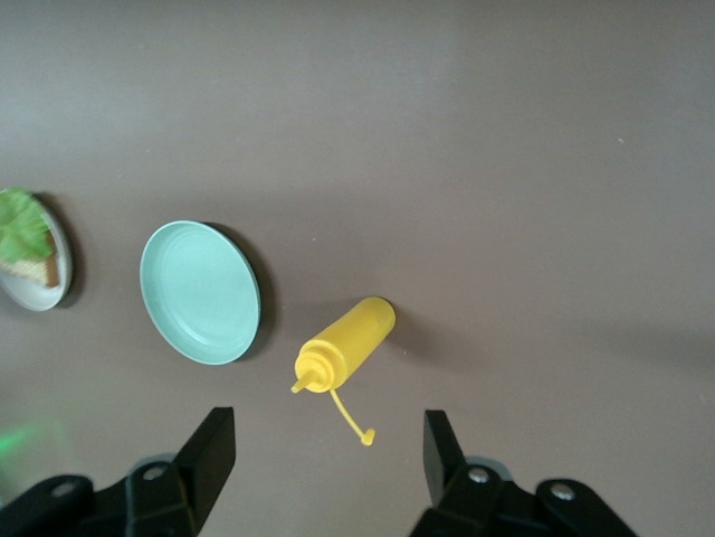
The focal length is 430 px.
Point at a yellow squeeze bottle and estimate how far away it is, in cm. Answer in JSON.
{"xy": [331, 357], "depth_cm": 36.5}
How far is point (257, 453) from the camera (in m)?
0.636
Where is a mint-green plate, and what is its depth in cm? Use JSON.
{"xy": [199, 288], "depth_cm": 58.8}
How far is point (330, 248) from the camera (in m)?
0.497
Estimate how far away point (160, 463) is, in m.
0.115
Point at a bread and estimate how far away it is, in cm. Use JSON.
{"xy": [40, 271], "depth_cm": 69.7}
